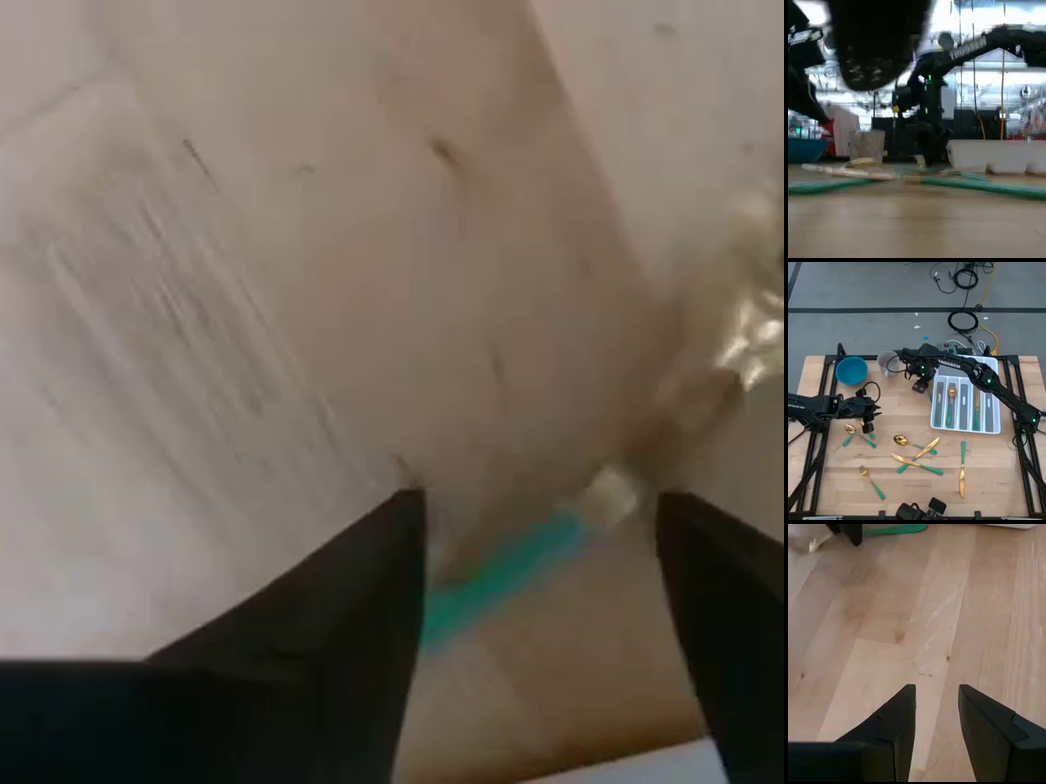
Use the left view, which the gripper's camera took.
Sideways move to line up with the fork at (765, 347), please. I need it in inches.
Best guess: 1.1 in right.

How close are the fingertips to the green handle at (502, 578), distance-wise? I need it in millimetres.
approx 14 mm

